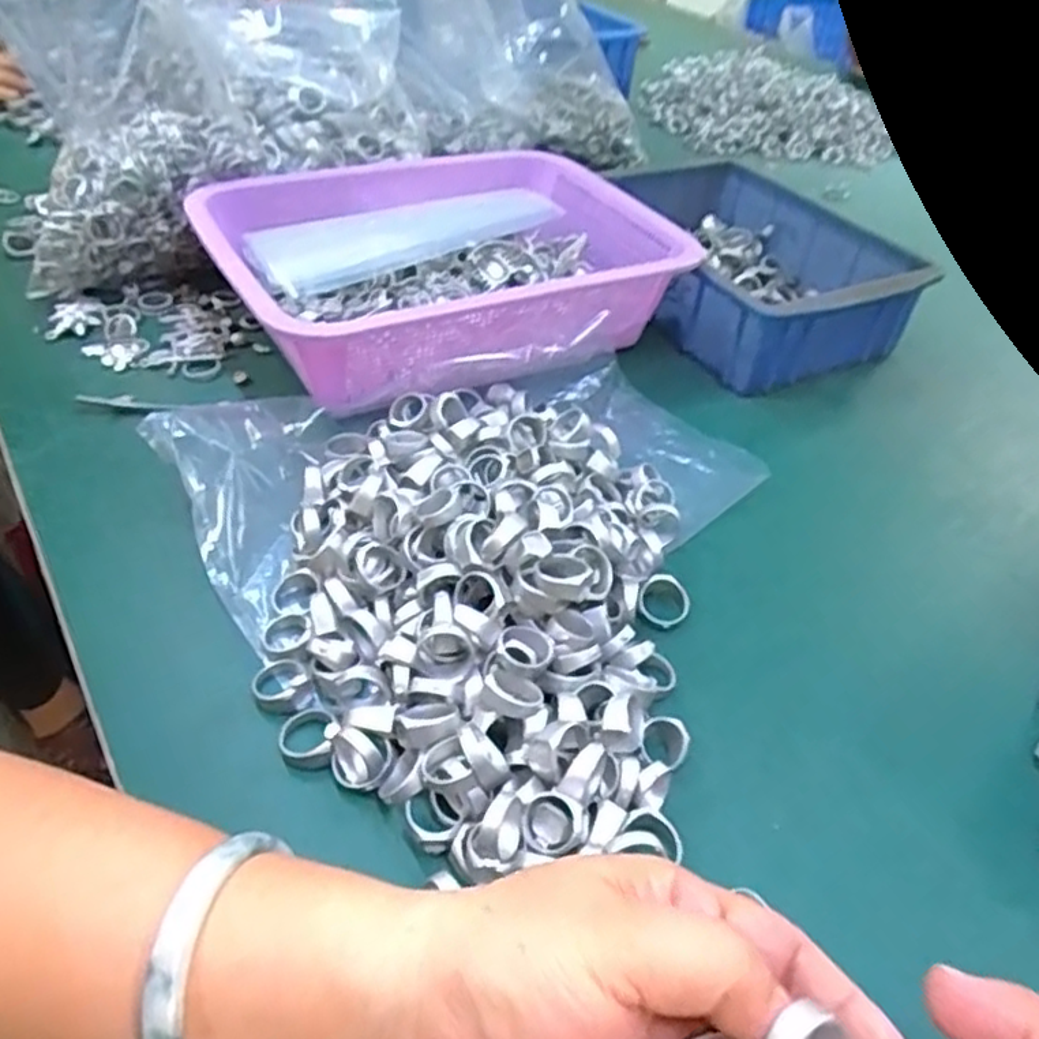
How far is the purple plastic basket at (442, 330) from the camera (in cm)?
58.8
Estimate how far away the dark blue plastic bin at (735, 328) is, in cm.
65.5
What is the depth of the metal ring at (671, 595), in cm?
42.1
